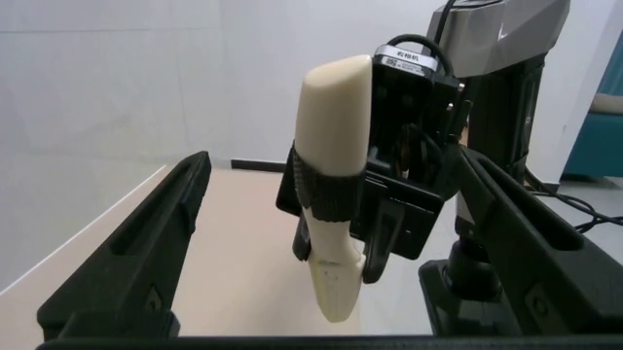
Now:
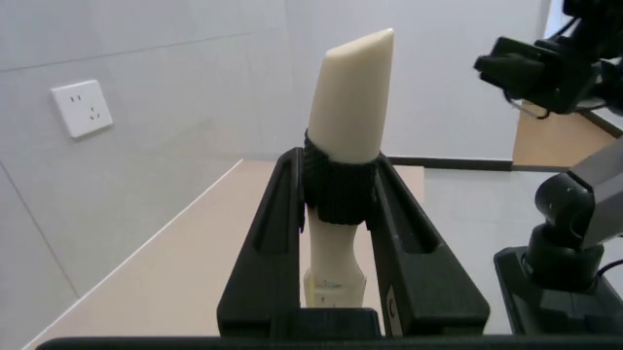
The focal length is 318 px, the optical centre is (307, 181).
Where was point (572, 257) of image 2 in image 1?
[484, 270]
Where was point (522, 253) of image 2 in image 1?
[443, 266]
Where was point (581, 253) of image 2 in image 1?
[492, 266]
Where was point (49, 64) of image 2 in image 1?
out of view
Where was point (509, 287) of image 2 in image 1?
[432, 298]
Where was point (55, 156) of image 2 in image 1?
out of view
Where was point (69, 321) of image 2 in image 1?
out of view
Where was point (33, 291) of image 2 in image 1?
out of view
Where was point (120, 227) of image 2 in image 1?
[1, 246]
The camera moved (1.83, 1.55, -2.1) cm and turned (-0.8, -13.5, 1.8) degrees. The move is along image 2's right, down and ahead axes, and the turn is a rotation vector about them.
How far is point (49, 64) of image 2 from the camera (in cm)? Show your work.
In image 1: out of view, so can't triangulate
Depth ≈ 45.7 cm
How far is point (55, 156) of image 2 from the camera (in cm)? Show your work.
In image 1: out of view, so can't triangulate
Depth ≈ 47.4 cm
